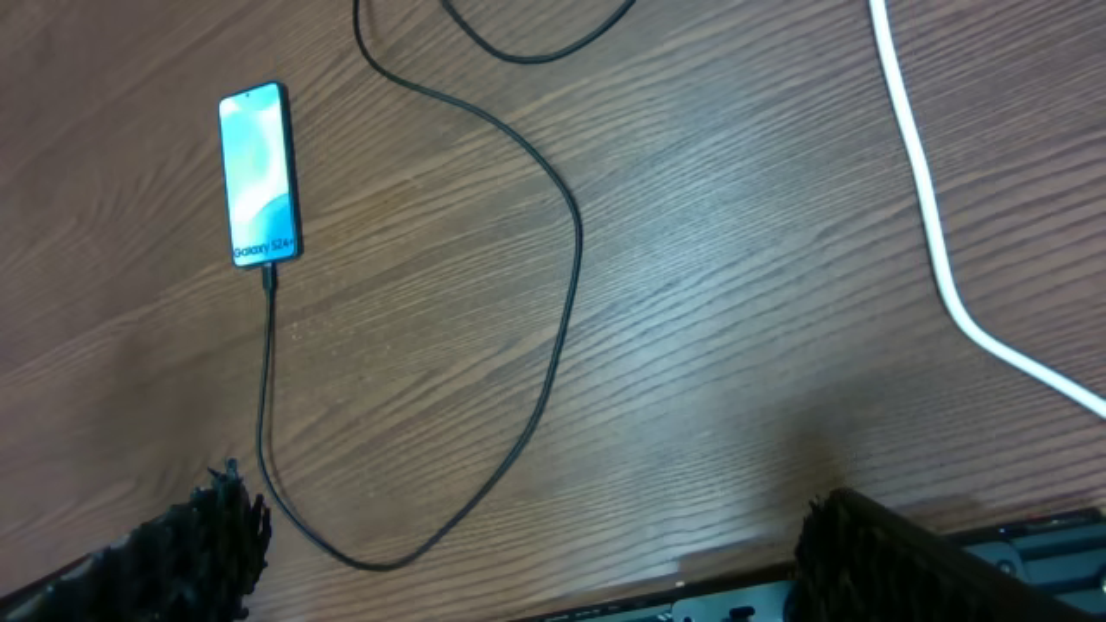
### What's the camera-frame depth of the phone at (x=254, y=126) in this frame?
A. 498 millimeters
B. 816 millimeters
A. 498 millimeters

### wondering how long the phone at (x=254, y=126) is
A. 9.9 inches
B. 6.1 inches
B. 6.1 inches

